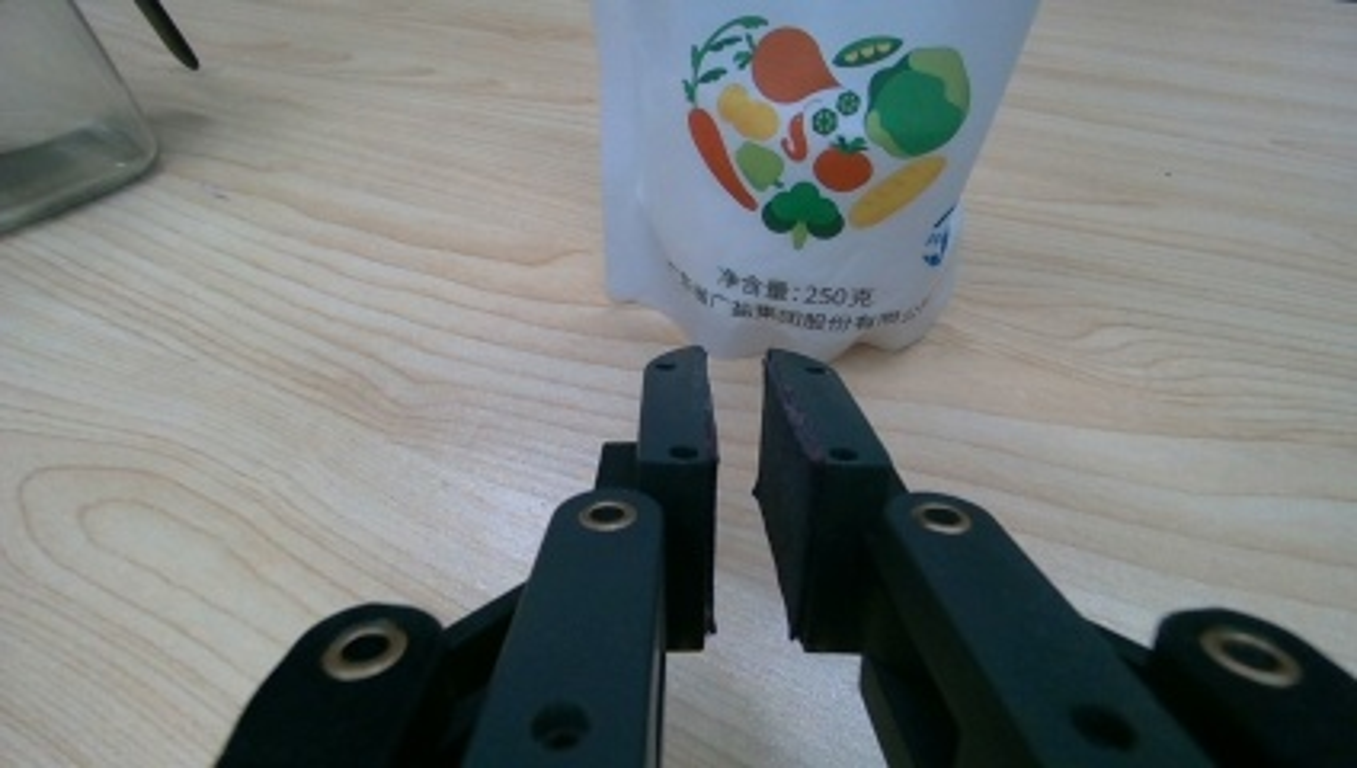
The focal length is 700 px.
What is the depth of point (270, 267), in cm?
21.8
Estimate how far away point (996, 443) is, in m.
0.162
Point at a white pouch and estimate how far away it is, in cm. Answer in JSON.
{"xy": [798, 113], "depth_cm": 13.1}
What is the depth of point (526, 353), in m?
0.187
